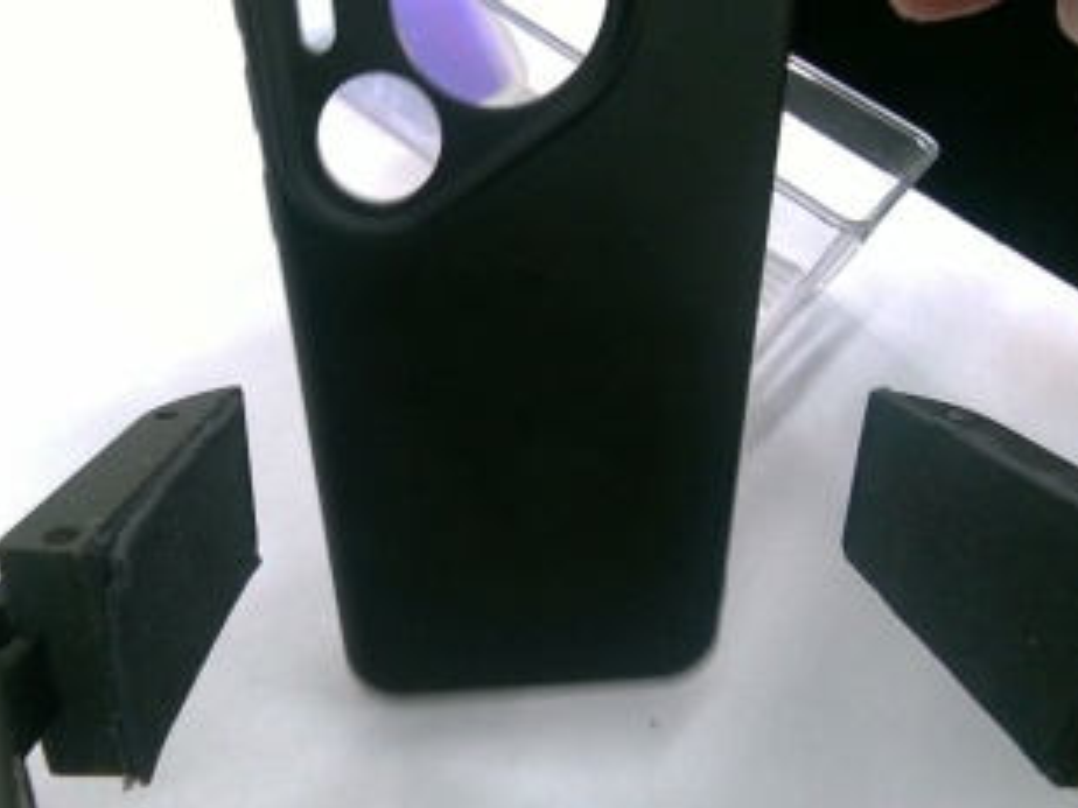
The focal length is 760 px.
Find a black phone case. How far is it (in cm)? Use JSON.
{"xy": [516, 351], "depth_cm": 13.4}
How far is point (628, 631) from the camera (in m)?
0.17
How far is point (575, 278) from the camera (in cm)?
12.9
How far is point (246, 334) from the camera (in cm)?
23.2
